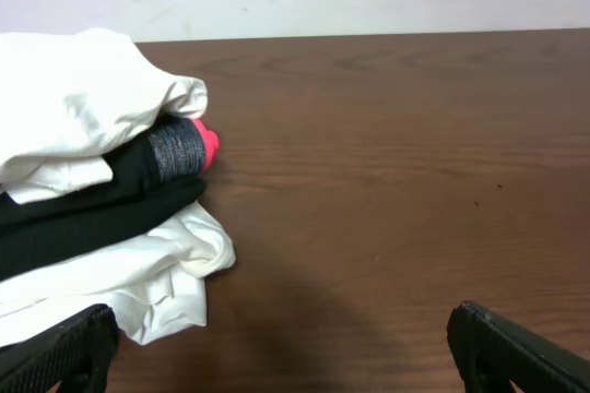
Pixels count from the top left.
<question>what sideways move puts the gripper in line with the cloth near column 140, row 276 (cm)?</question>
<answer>Just about 8.5 centimeters left.</answer>
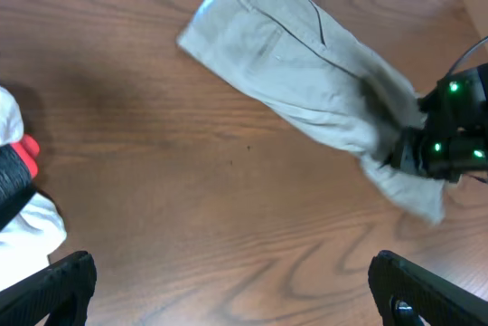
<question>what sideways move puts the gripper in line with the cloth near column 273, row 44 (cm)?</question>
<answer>Just about 6.2 centimeters right.</answer>
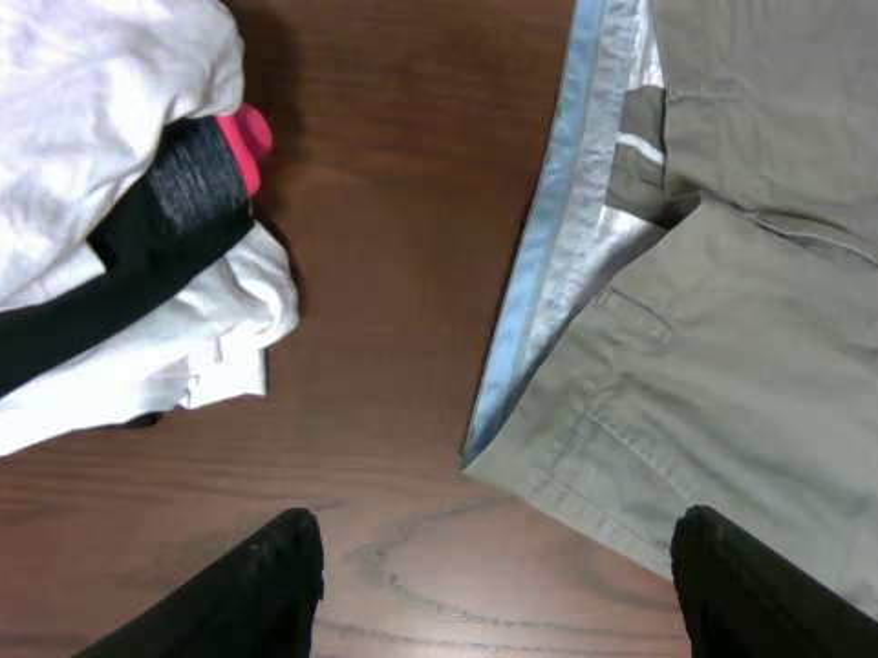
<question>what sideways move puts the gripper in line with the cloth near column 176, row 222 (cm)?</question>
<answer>Just about 14.4 centimeters left.</answer>
